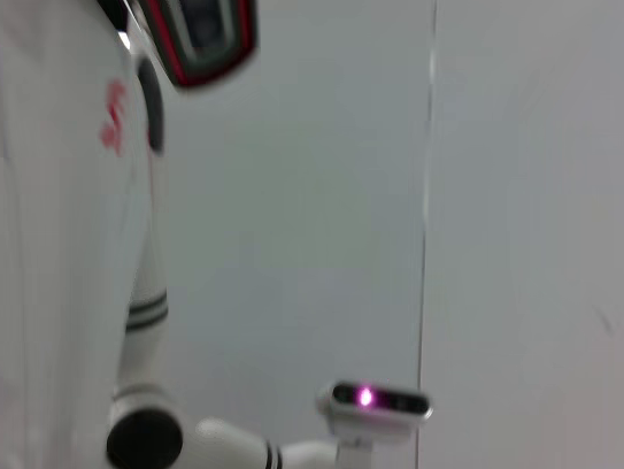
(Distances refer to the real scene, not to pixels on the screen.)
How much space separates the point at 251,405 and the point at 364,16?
50.5 cm

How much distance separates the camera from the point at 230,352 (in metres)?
0.85

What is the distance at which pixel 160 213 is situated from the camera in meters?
0.85

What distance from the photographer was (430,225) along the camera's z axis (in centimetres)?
88.1

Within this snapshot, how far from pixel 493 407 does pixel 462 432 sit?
49 millimetres

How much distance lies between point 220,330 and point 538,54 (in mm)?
530

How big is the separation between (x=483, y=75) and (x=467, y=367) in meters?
0.37

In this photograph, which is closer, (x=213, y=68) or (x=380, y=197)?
(x=213, y=68)

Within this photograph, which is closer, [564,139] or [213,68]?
[213,68]

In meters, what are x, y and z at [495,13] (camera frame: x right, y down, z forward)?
(0.233, -0.280, 0.899)

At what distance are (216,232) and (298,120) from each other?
176 mm

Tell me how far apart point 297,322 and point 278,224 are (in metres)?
0.12

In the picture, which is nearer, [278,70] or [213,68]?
[213,68]

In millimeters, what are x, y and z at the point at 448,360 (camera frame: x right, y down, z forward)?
(170, 156, 863)

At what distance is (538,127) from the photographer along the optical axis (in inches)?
35.09

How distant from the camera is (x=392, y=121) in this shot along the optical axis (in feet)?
2.92

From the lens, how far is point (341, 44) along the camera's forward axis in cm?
88.9

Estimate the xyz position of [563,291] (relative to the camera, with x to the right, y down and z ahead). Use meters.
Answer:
(0.311, 0.071, 0.867)

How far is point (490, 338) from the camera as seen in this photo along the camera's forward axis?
86.5 cm

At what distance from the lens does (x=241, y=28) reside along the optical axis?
0.31m

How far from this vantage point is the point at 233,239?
0.86 metres
